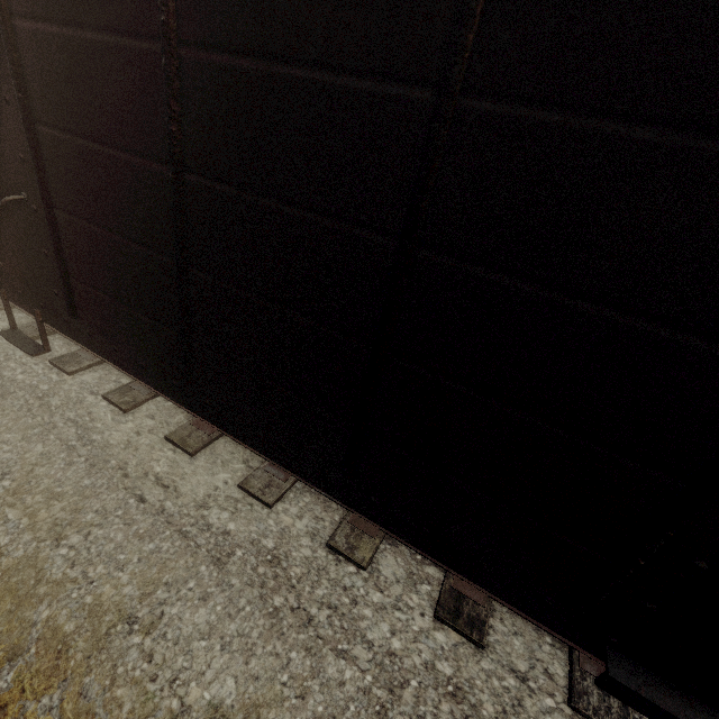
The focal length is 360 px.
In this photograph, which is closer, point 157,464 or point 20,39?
point 20,39

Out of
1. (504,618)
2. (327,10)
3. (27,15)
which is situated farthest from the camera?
(504,618)

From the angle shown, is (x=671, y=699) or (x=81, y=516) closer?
(x=671, y=699)

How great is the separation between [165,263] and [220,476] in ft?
7.43

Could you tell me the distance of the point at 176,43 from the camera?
1.61 meters

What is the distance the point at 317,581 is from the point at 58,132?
144 inches

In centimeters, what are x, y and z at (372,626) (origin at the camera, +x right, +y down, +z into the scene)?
(10, 207, 279)

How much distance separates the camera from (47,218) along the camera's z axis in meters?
2.56

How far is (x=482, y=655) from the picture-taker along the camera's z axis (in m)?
2.75

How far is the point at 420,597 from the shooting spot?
3016 mm

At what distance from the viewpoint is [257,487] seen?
11.6 ft

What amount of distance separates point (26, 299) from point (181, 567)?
9.21 feet

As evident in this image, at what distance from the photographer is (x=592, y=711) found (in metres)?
2.54

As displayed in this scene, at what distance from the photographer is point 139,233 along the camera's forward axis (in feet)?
7.30

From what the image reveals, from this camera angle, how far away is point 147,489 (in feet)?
11.3

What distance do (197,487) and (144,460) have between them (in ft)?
2.18

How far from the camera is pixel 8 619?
8.54 feet

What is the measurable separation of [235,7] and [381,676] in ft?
12.9

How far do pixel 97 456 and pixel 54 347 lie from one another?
7.02 feet

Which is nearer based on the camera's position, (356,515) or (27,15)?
(27,15)

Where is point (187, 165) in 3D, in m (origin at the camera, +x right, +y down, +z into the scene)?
(-0.89, -1.00, 1.85)

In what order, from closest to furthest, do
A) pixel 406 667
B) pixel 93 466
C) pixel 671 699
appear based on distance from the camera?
pixel 671 699 → pixel 406 667 → pixel 93 466

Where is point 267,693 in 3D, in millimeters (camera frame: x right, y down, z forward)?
(-621, 2266, 2438)
